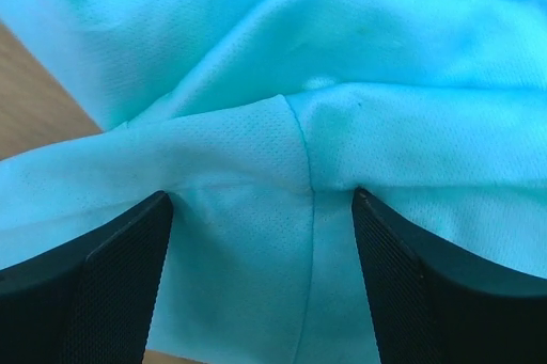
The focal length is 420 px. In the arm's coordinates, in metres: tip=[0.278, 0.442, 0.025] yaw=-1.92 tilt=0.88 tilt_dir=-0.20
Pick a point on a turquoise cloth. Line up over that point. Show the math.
Turquoise cloth: pixel (277, 48)
Where the gripper would land: (259, 201)
Error right in the picture ≈ 0.009 m
Error up in the picture ≈ 0.051 m
Picture right, in the arm's axes = (cos(yaw), sin(yaw)) = (cos(-1.92), sin(-1.92)) = (-0.342, -0.940)
Picture up, in the arm's axes = (-sin(yaw), cos(yaw)) = (0.940, -0.342)
Move = error right × picture right + error up × picture up = 0.009 × (-0.342, -0.940) + 0.051 × (0.940, -0.342) = (0.045, -0.026) m
Target = tip + move = (0.278, 0.442) + (0.045, -0.026) = (0.323, 0.416) m
Distance to move = √(0.045² + (-0.026)²) = 0.052 m
Lined up already (within 0.02 m)? 0.052 ≥ 0.02, so no
